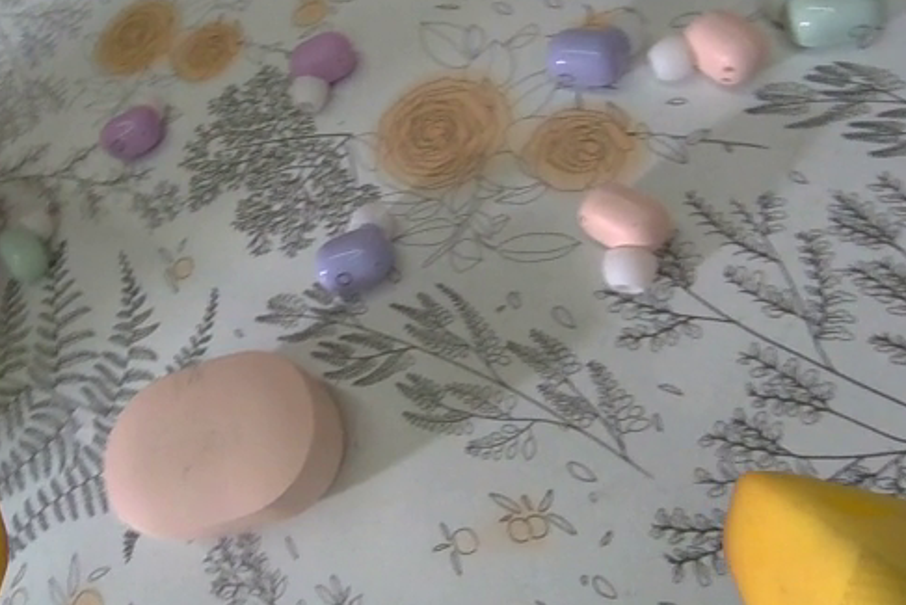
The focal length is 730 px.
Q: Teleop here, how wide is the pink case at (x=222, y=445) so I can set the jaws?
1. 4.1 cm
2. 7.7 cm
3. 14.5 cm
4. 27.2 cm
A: 1
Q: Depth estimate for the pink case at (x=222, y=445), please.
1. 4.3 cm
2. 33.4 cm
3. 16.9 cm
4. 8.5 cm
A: 3
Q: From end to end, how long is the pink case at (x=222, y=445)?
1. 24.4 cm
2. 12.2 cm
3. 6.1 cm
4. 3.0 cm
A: 3
